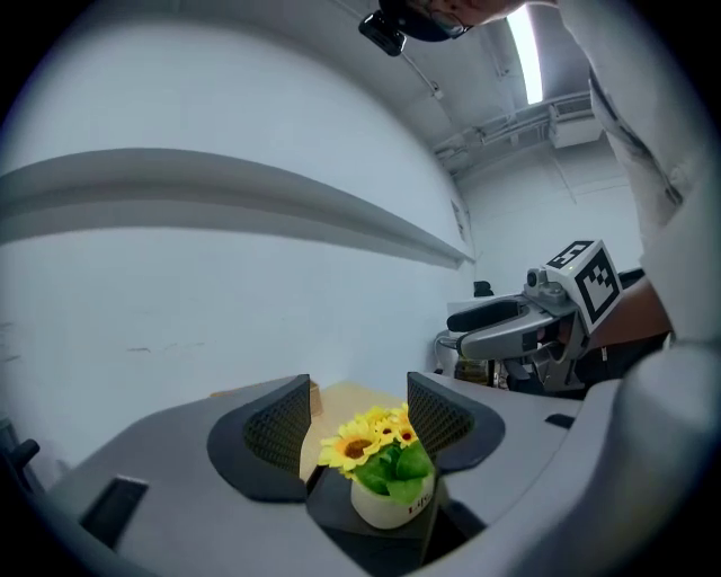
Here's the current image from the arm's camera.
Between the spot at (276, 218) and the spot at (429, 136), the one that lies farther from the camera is the spot at (429, 136).
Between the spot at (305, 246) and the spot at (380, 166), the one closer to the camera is the spot at (305, 246).
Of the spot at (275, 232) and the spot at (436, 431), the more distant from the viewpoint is the spot at (275, 232).
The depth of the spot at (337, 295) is 0.710 metres.
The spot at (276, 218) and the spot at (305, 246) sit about 0.153 metres from each other.
